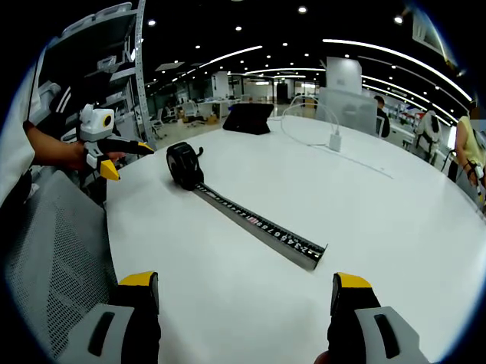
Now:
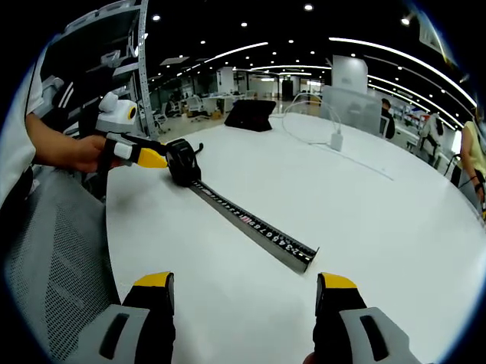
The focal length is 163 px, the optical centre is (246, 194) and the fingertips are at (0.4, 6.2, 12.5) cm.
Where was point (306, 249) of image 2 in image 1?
[315, 246]
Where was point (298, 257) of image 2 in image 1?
[307, 254]
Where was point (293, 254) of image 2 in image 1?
[303, 252]
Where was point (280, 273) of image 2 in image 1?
[289, 272]
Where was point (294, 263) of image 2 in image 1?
[304, 261]
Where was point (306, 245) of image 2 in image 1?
[314, 243]
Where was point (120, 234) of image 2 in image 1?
[122, 238]
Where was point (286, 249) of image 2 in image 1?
[295, 247]
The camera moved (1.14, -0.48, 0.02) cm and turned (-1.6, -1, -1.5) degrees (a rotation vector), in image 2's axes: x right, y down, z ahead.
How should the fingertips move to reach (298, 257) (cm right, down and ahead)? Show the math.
Same point in image 1: (307, 254)
Lens distortion: too large to triangulate
Estimated depth ≈ 16.1 cm
Right of the camera ≈ 5.7 cm
Down from the camera ≈ 6.8 cm
From the fingertips = (right, down, depth) - fingertips = (5.7, 6.8, 16.1) - (0.4, 6.2, 12.5) = (5.3, 0.6, 3.6) cm
Is that point where the fingertips would close? no
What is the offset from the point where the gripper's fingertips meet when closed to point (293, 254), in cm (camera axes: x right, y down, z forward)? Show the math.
Same point in image 1: (303, 252)
Lens distortion: too large to triangulate
Estimated depth ≈ 16.6 cm
Right of the camera ≈ 5.3 cm
Down from the camera ≈ 6.6 cm
From the fingertips = (right, down, depth) - fingertips = (5.3, 6.6, 16.6) - (0.4, 6.2, 12.5) = (4.9, 0.4, 4.1) cm
Is that point where the fingertips would close? no
